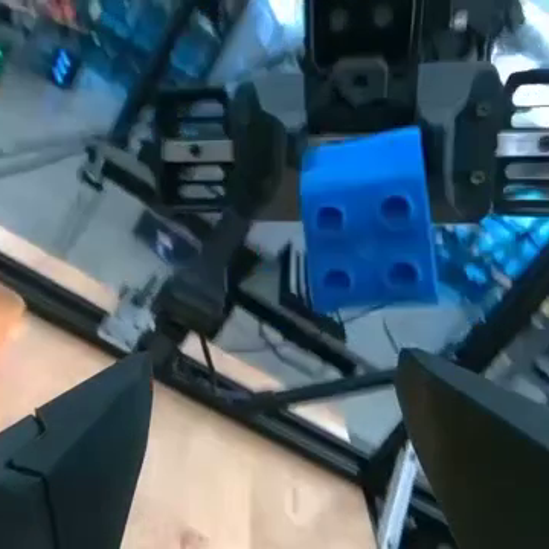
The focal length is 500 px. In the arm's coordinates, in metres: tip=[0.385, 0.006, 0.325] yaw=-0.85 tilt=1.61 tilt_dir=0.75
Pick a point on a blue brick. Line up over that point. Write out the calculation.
Blue brick: at (368, 214)
Going straight down, the gripper lands: below the picture
Gap right in the picture ≈ 0.006 m
Gap up in the picture ≈ 0.022 m
Picture right, in the arm's axes = (cos(yaw), sin(yaw)) = (cos(-0.85), sin(-0.85)) = (0.660, -0.751)
Picture up, in the arm's axes = (-sin(yaw), cos(yaw)) = (0.751, 0.660)
Move = gap right · picture right + gap up · picture up = 0.006 · (0.660, -0.751) + 0.022 · (0.751, 0.660) = (0.020, 0.010) m
New position = tip + move = (0.385, 0.006) + (0.020, 0.010) = (0.405, 0.016) m
Distance to move = √(0.020² + 0.010²) = 0.022 m
Lined up before moving (within 0.02 m)? 0.022 ≥ 0.02, so no
